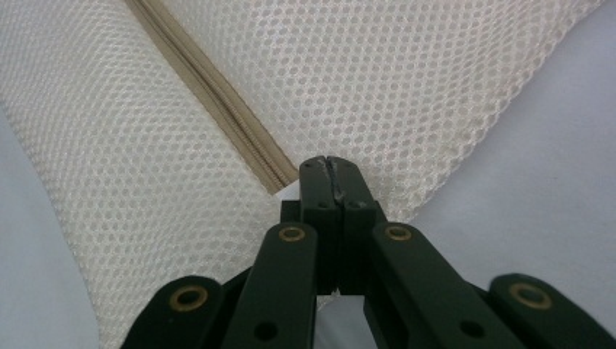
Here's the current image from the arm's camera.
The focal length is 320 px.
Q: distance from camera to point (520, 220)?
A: 10.3 cm
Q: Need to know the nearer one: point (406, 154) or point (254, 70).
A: point (406, 154)
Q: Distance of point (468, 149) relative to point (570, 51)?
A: 6.9 cm
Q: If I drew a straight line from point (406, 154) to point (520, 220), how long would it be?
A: 4.5 cm
